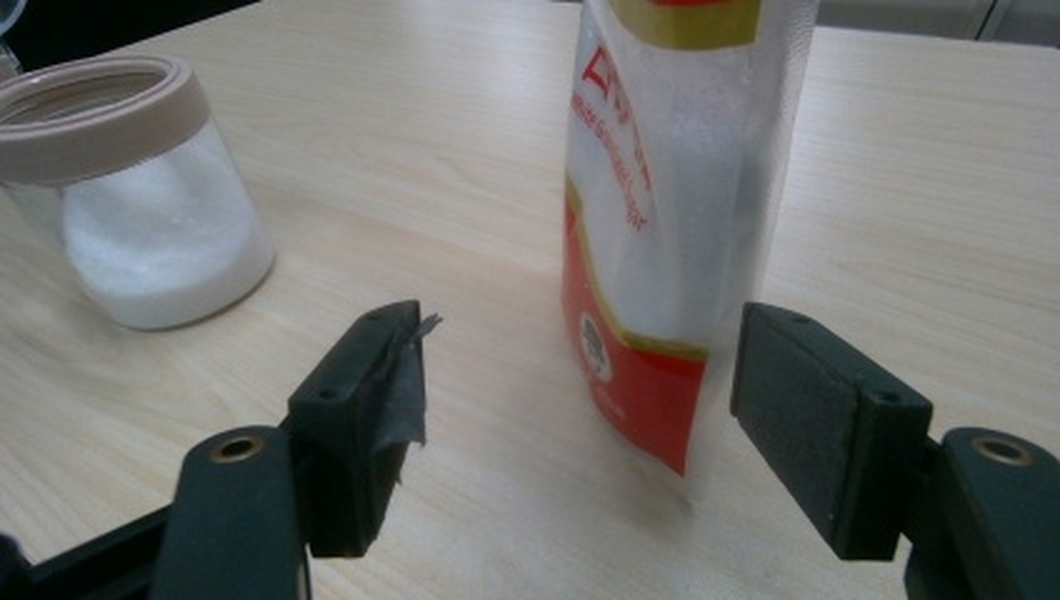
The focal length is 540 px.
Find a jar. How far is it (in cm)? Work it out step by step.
Location: (156, 188)
Opposite edges: (69, 64), (187, 323)
Size in the image = √((187 - 69)² + (323 - 64)²) = 285 px
Physical size ≈ 11.9 cm
Depth = focal length · physical size / size in the image = 540 · 11.9 / 285 = 22.5 cm
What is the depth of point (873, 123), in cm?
35.0
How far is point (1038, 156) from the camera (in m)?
0.312
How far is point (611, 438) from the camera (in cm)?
18.7
